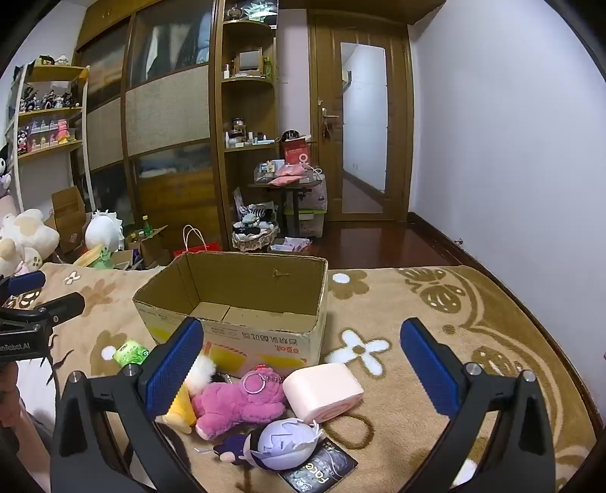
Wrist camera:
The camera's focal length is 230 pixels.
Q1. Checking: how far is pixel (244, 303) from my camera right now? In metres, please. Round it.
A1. The depth at pixel (244, 303) is 0.4 meters.

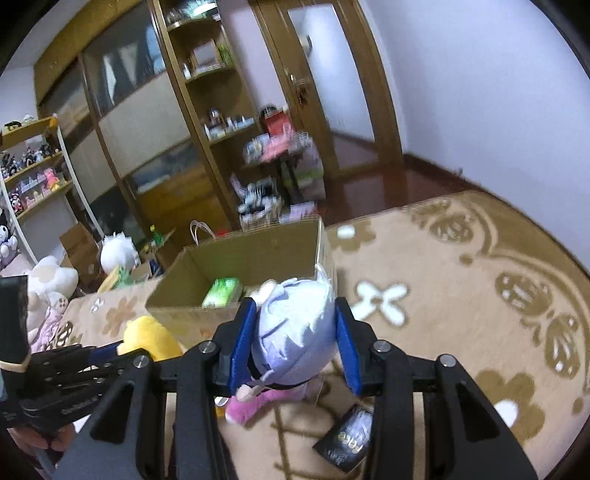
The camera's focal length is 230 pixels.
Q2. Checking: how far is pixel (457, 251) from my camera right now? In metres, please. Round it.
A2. The depth at pixel (457, 251) is 0.3 meters.

